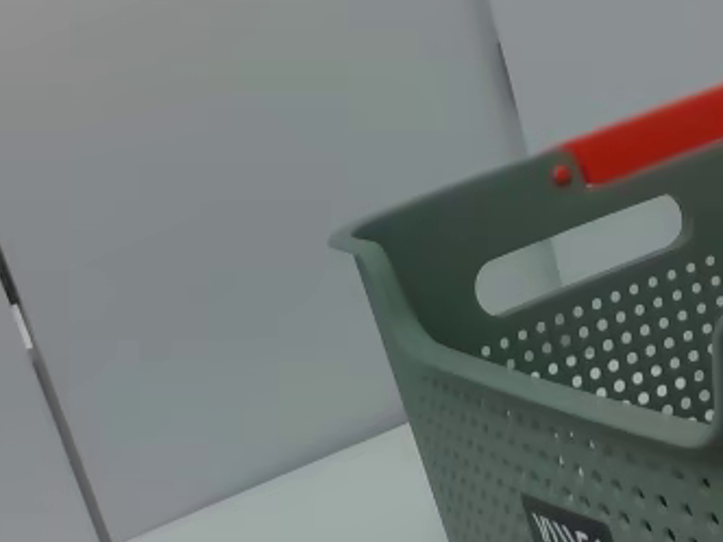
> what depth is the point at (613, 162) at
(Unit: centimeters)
62 centimeters
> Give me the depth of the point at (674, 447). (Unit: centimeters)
34 centimeters
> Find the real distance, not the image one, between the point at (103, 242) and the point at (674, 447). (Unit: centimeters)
58 centimeters
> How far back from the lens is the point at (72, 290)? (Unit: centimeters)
85 centimeters
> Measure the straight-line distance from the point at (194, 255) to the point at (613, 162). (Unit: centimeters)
34 centimeters
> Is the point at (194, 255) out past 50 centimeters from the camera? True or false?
true
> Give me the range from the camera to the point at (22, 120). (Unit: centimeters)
83 centimeters
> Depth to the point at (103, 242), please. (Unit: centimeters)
85 centimeters
